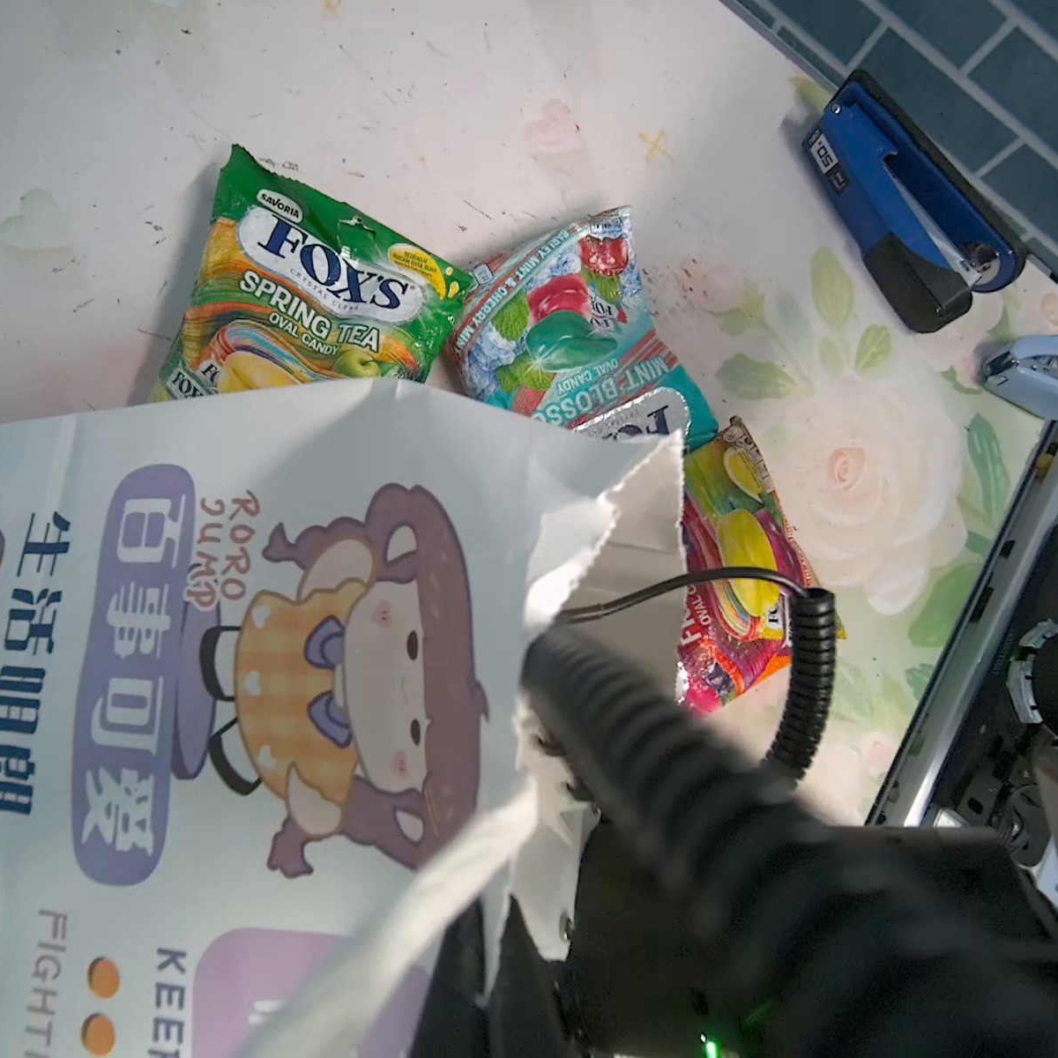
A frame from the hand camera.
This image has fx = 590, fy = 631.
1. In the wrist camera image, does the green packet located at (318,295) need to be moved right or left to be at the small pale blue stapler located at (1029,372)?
right
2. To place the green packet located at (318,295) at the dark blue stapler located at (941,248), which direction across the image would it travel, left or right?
right
